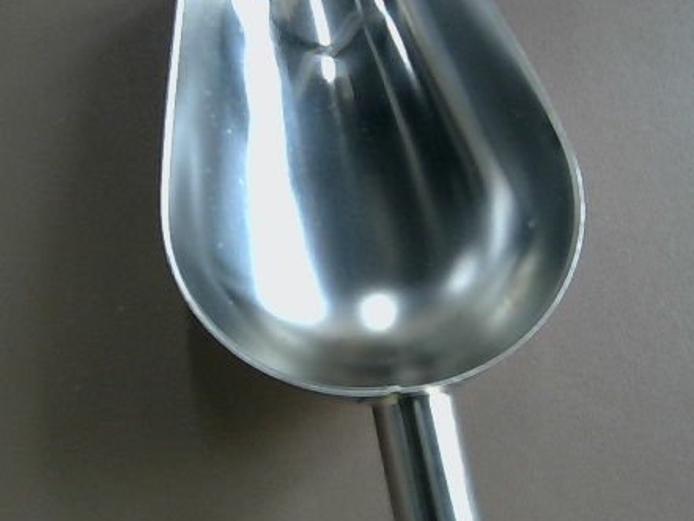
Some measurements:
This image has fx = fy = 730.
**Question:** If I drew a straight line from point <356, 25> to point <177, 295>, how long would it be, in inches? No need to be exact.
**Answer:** 4in

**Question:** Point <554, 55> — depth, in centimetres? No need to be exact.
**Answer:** 22cm

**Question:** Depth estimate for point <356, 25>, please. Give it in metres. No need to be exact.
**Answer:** 0.21m

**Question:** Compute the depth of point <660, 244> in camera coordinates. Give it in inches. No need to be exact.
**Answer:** 8in

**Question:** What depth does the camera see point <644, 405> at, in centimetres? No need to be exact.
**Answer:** 21cm

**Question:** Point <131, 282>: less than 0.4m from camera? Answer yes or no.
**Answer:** Yes

